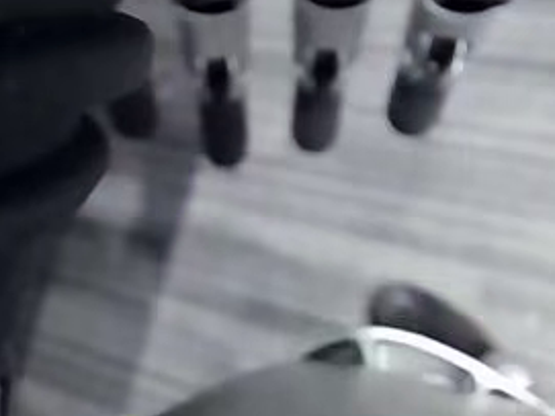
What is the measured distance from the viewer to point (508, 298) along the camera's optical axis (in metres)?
0.54

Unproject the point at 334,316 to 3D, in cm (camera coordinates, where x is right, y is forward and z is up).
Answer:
(5.4, 58.8, -10.3)

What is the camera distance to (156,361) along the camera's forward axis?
25.37 inches

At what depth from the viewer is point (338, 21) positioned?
0.402 ft

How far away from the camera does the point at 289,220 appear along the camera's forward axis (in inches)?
24.28

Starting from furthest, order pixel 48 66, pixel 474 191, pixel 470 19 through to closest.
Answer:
pixel 474 191, pixel 470 19, pixel 48 66

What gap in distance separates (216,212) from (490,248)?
0.893ft

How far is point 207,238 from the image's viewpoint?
64.5cm

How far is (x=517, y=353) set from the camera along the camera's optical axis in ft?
1.76

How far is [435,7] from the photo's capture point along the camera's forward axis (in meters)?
0.11

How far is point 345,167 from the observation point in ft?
1.99

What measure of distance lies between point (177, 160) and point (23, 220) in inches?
24.36

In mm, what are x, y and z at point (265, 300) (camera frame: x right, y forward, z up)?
(-12, 614, -92)

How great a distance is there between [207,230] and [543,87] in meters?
0.35

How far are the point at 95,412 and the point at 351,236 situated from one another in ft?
1.09

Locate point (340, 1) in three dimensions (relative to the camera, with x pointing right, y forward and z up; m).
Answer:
(0.011, 0.112, 0.037)

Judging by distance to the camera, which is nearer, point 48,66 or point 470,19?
point 48,66

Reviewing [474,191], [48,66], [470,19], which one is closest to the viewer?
[48,66]

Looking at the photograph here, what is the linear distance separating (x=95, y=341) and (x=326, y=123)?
1.803ft

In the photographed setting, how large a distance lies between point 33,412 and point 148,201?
26.8 cm

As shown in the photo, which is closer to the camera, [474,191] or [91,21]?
[91,21]

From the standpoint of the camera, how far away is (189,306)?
2.101 ft
